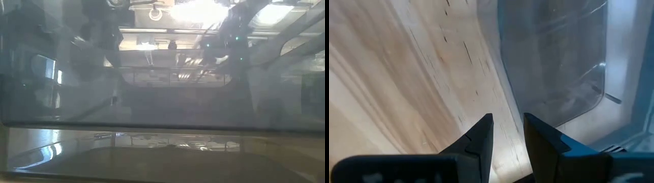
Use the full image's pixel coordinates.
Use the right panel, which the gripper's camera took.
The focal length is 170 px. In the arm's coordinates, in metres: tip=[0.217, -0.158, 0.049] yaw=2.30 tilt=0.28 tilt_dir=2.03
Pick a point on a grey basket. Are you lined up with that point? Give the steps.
Grey basket: pixel (558, 60)
Going straight down, the gripper lands at: (488, 85)
Error right in the picture ≈ 0.078 m
Error up in the picture ≈ 0.019 m
Picture right, in the arm's axes = (cos(yaw), sin(yaw)) = (cos(2.30), sin(2.30)) = (-0.666, 0.746)
Picture up, in the arm's axes = (-sin(yaw), cos(yaw)) = (-0.746, -0.666)
Move = error right · picture right + error up · picture up = 0.078 · (-0.666, 0.746) + 0.019 · (-0.746, -0.666) = (-0.066, 0.046) m
New position = tip + move = (0.217, -0.158) + (-0.066, 0.046) = (0.151, -0.112) m
Length of the move = √((-0.066)² + 0.046²) = 0.080 m
Lined up (within 0.02 m)? 0.080 ≥ 0.02, so no
